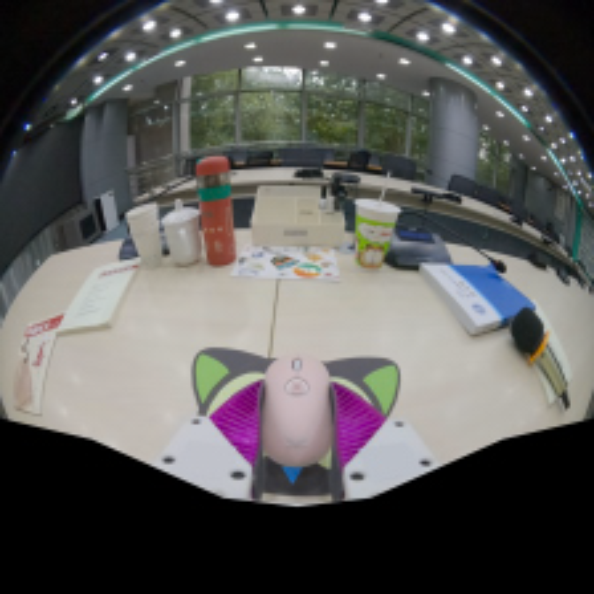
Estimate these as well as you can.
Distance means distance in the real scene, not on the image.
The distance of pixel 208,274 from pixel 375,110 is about 5496 millimeters.
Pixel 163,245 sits 479 millimeters from the camera.
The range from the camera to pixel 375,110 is 3614 millimeters.
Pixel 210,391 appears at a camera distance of 236 millimeters.
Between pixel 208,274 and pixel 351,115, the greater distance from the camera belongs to pixel 351,115.
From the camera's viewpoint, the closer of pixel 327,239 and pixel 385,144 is pixel 327,239.
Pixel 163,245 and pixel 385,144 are 5448 millimeters apart.
